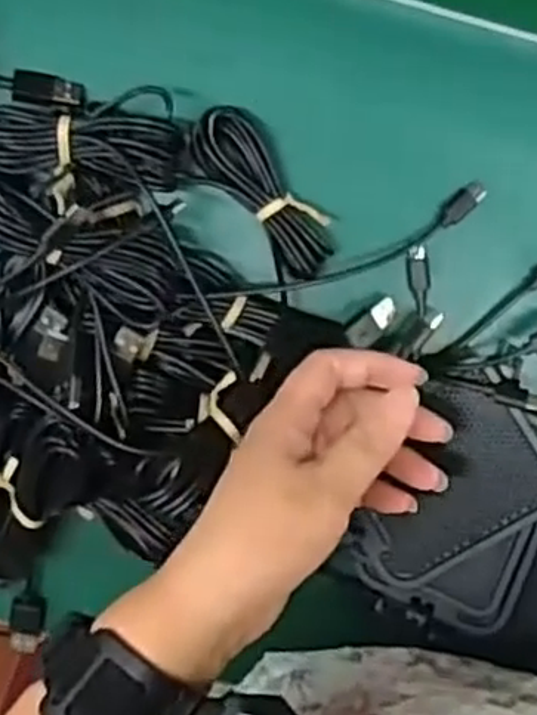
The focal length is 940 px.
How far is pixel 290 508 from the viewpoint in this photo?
13.39 inches

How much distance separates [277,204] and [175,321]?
0.234 ft

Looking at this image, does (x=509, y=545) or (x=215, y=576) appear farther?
(x=509, y=545)

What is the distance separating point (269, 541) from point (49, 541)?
187 millimetres

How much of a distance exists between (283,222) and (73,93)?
0.116 metres

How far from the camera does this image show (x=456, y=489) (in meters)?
0.443

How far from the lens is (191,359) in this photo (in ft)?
1.469

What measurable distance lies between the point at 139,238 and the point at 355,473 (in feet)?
0.467

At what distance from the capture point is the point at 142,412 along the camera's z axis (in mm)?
434

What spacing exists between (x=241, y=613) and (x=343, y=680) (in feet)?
0.380

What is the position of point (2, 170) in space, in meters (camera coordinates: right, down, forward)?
(-0.120, -0.085, 0.436)

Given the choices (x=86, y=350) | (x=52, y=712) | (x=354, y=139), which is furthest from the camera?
(x=354, y=139)

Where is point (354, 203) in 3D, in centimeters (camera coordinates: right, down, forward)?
(4.4, -7.8, 47.3)

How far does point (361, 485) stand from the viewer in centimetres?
35.5

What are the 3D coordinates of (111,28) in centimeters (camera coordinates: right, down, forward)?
(-7.3, -15.4, 44.2)

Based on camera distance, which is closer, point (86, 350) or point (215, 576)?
point (215, 576)

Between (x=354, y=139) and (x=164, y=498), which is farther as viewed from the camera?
(x=354, y=139)

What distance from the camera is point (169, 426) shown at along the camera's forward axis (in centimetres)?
44.1

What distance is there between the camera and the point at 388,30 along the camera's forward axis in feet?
1.479

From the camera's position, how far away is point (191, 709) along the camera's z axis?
0.336 meters

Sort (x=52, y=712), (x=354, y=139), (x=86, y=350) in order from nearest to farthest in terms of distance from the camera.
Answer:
(x=52, y=712)
(x=86, y=350)
(x=354, y=139)

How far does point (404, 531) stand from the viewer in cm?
45.5
